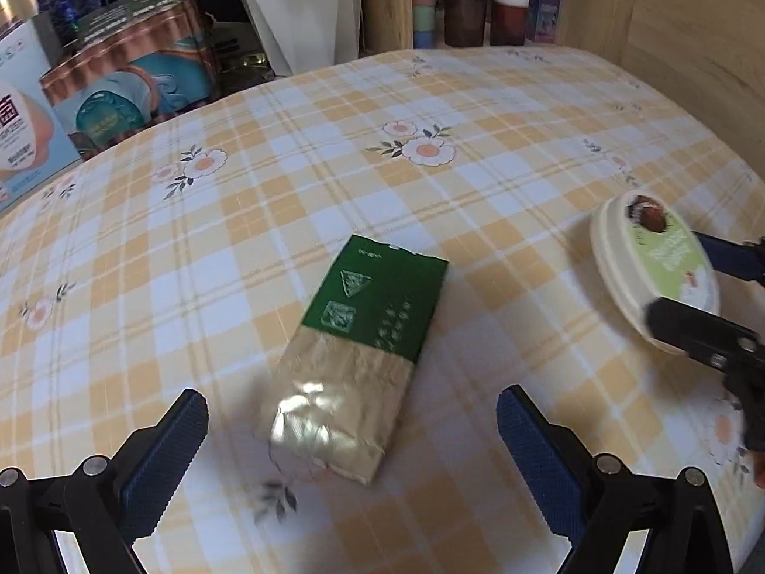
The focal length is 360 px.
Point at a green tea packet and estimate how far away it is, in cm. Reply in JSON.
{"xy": [334, 400], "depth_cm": 14.0}
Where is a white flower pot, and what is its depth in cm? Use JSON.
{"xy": [305, 12], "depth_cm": 32.5}
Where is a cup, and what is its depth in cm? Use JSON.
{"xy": [464, 30], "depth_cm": 44.4}
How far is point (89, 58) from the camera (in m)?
0.250
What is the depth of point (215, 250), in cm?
20.2
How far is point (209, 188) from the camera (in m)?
0.240
